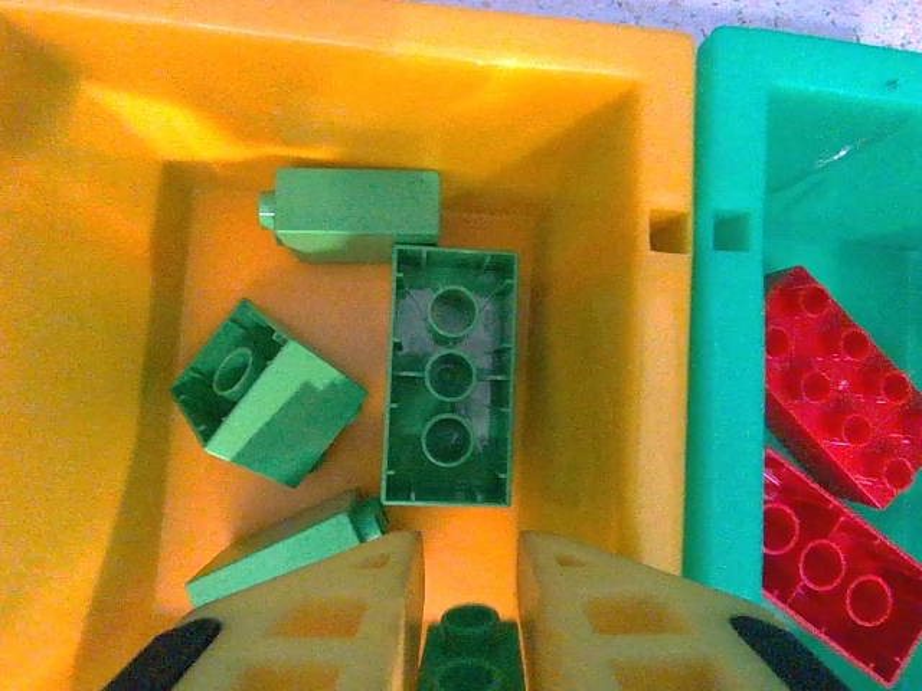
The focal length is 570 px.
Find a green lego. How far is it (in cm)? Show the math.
Pixel: (464, 655)
Edges: (424, 647), (519, 647)
Span in pixels = 519 − 424 = 95 px
True span ≈ 1.4 cm
Depth = focal length × true span / span in pixels = 570 × 1.4 / 95 = 8.4 cm
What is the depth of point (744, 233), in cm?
9.1
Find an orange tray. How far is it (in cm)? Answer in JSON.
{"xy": [360, 36], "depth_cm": 8.9}
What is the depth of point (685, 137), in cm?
9.3
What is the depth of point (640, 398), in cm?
9.1
